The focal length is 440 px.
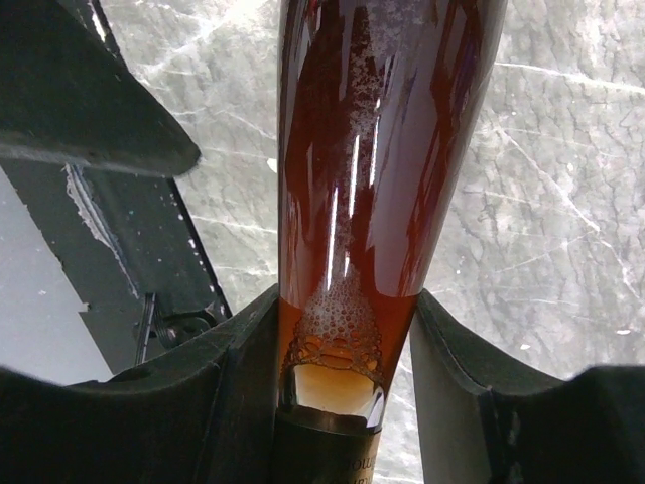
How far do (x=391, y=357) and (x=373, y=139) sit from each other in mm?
58

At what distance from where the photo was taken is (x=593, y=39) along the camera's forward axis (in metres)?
0.217

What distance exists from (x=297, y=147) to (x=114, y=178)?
0.819 ft

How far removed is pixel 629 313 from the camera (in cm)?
27.7

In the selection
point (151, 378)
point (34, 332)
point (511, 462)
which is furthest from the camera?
point (34, 332)

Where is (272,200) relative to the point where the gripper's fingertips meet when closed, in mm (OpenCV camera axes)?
(-42, -46, 148)

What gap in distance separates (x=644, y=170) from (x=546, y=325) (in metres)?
0.119

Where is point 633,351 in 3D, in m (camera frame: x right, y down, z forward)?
(0.221, 0.078, 0.289)

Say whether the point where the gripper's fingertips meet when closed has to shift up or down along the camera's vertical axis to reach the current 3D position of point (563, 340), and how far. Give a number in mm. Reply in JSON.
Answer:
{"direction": "down", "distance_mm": 53}

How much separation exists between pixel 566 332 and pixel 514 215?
10.0 cm

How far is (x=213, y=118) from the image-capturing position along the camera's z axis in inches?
11.09

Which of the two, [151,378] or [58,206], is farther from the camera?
[58,206]

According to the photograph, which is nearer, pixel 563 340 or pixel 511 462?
pixel 511 462

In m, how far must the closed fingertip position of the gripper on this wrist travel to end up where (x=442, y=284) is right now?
0.167

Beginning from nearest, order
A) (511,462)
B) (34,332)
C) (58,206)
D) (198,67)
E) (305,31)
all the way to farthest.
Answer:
(511,462), (305,31), (198,67), (58,206), (34,332)

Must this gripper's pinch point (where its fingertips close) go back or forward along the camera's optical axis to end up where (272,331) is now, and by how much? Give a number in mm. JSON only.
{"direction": "back", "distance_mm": 30}

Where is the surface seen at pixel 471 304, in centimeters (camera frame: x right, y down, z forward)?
(10.5, 4.4, 29.9)

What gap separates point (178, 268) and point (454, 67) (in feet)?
0.918

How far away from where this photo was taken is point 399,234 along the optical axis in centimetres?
11.0

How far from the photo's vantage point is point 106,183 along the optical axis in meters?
0.317

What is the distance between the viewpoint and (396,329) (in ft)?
0.382

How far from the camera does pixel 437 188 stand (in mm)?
111

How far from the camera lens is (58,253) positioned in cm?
35.0

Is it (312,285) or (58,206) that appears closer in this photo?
(312,285)

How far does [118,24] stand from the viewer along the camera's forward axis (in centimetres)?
27.0

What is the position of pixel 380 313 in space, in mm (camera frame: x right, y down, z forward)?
(15, 18, 113)

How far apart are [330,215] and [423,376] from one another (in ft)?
0.147
